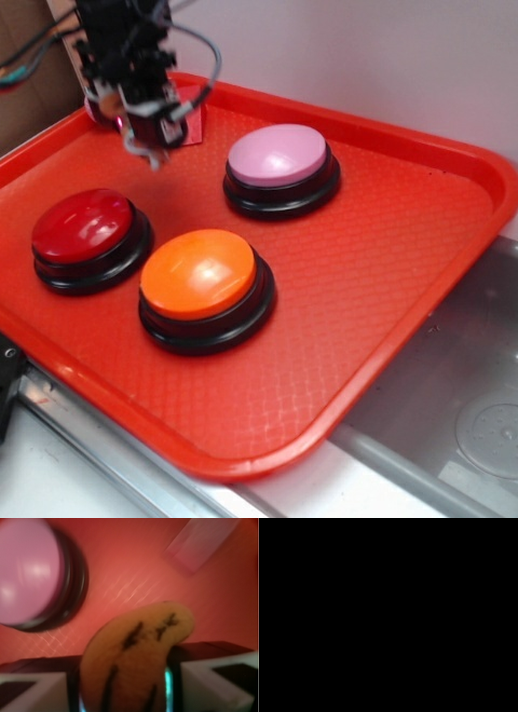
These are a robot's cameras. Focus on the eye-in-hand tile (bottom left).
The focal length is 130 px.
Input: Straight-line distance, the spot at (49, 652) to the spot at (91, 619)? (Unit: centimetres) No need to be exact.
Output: ~5 cm
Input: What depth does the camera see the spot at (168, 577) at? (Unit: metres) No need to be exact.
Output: ~0.11 m
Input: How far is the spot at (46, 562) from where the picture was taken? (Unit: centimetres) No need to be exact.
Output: ~8 cm
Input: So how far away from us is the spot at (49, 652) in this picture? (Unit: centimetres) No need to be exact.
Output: ~12 cm
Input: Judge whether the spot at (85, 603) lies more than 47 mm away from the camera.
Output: yes
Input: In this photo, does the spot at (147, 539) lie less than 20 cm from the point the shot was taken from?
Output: yes
